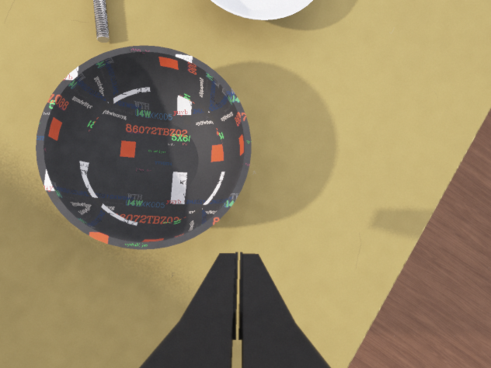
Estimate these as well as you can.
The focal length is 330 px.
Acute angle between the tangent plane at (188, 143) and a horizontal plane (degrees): 1
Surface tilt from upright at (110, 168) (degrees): 56
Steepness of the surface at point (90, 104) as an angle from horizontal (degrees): 64
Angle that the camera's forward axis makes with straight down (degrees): 11
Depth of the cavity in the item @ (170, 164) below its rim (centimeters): 4
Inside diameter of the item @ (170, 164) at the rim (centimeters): 10
